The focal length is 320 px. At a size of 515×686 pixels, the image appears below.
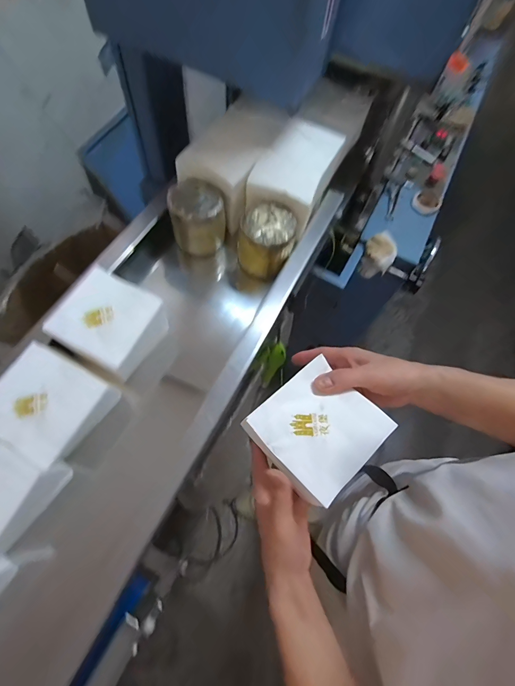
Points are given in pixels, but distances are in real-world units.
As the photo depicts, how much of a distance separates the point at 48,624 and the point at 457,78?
6.134 ft

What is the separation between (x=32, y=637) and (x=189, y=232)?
715 mm

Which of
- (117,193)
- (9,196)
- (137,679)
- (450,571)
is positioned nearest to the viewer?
(450,571)

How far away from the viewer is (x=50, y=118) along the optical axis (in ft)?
3.49

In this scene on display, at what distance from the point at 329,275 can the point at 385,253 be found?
165mm

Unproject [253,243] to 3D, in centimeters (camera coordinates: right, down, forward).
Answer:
(-0.7, -16.3, 53.4)

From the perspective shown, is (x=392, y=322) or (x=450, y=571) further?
(x=392, y=322)

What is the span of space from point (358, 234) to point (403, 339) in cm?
102.5

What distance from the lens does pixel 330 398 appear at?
1.195 feet

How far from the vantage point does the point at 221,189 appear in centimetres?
56.8

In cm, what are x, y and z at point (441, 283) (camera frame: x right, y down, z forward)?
(88.6, -28.8, 158.2)

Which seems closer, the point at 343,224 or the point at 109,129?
the point at 343,224

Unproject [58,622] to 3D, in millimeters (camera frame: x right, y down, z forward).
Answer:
(-347, 487, 552)

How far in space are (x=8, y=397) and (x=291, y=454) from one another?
348 mm

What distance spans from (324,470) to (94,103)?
1353mm

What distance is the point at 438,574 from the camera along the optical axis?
0.29 meters

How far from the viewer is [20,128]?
103.3 cm

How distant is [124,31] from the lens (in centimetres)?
54.8

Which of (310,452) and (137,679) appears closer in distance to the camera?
(310,452)

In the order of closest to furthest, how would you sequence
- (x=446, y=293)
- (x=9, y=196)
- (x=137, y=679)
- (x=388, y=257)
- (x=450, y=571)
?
1. (x=450, y=571)
2. (x=388, y=257)
3. (x=137, y=679)
4. (x=9, y=196)
5. (x=446, y=293)

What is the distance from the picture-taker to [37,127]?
1060 millimetres

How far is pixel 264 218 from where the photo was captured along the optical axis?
54.0 cm

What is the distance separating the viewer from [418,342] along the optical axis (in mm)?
1719
